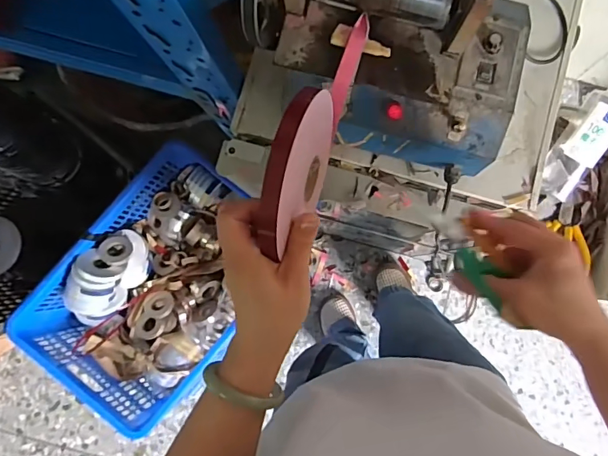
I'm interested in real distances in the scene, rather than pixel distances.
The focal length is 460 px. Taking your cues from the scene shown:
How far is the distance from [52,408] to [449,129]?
1449 mm

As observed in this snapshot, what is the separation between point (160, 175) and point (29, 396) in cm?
79.4

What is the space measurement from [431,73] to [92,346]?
114.7cm

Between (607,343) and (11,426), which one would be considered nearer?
(607,343)

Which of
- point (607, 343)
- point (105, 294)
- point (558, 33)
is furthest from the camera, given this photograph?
point (105, 294)

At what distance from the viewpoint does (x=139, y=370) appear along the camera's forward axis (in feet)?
4.144

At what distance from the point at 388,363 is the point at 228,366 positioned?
0.602ft

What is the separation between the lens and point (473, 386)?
43.1 cm

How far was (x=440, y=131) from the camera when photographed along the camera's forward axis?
0.480m

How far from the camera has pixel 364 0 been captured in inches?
15.27

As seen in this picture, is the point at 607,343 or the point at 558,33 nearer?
the point at 607,343

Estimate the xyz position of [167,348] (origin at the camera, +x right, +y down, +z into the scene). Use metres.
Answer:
(-0.355, 0.320, 1.277)

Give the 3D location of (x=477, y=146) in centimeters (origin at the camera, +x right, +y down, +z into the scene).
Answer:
(19.1, -8.9, 47.7)

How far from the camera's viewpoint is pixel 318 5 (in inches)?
16.73

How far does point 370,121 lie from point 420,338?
0.353m

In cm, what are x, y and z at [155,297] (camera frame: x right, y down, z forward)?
(-37.6, 18.1, 125.0)

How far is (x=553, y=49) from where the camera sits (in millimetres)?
588

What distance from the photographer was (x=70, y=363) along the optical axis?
121.4 centimetres

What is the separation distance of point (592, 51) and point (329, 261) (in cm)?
98.3

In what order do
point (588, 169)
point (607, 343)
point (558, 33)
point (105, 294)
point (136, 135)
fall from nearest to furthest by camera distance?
point (607, 343), point (558, 33), point (588, 169), point (105, 294), point (136, 135)

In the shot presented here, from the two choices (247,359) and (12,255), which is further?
(12,255)

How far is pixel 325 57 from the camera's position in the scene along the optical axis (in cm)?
41.5

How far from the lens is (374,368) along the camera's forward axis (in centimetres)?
47.1
